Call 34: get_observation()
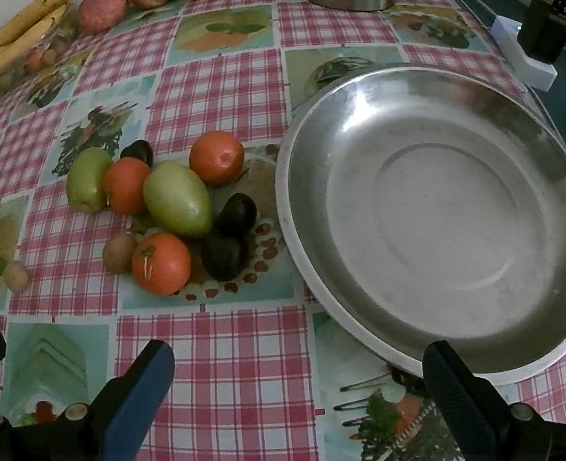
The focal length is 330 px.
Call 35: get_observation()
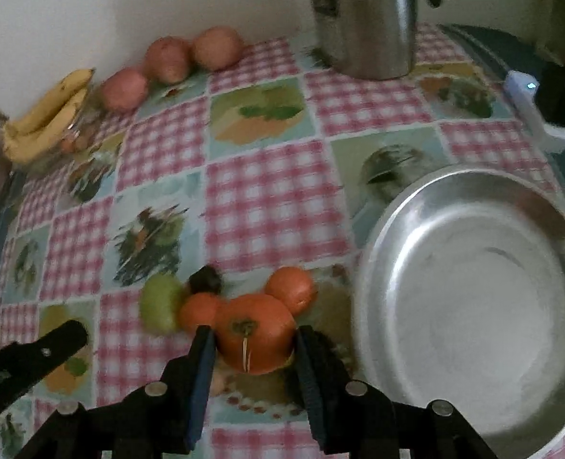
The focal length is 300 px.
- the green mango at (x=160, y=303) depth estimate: 19.9 cm
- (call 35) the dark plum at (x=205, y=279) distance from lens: 21.6 cm
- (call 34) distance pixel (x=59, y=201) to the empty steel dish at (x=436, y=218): 29.9 cm
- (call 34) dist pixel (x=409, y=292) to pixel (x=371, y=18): 31.4 cm
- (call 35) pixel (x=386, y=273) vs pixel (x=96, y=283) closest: pixel (x=386, y=273)
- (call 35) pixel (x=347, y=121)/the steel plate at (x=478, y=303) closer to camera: the steel plate at (x=478, y=303)
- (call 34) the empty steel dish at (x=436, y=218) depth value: 20.0 cm
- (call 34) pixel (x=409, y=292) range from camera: 18.0 cm
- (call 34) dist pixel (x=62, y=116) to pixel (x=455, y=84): 38.8 cm
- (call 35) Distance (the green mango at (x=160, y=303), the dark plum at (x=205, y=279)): 4.0 cm
